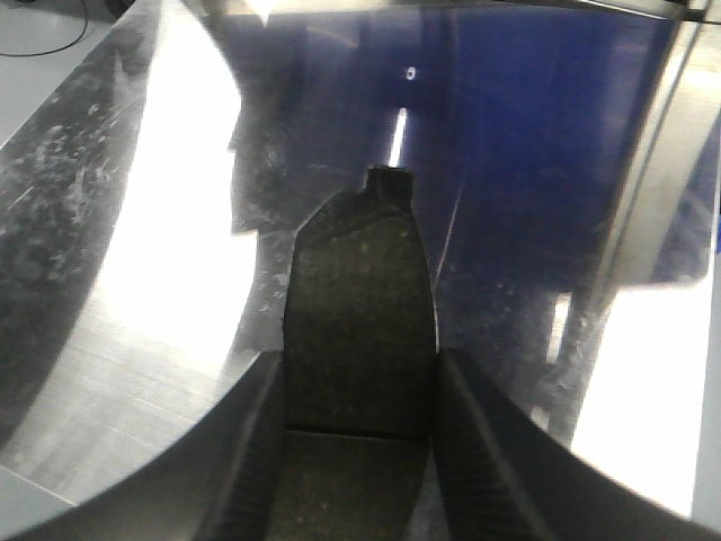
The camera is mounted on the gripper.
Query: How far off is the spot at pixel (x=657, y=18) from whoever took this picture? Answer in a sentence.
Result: I'd say 50.5cm.
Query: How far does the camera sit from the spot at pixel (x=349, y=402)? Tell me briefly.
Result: Estimated at 11.6cm.
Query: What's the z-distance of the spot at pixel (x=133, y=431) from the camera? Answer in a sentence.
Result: It's 35.5cm away.
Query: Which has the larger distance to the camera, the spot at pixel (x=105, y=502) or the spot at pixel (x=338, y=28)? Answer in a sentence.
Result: The spot at pixel (x=338, y=28) is deeper.
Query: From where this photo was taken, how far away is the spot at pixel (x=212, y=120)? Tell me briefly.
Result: Estimated at 51.1cm.
